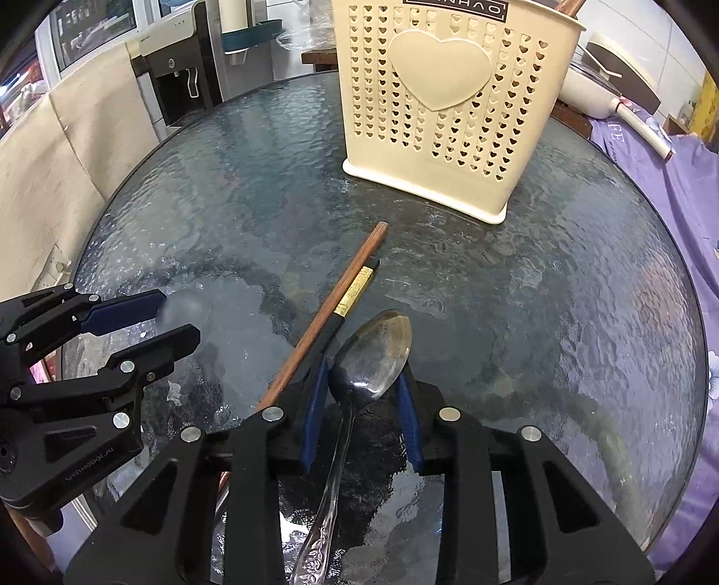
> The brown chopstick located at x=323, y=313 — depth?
14.1 cm
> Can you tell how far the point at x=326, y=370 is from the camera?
11.4 cm
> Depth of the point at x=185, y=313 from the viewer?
14.4 cm
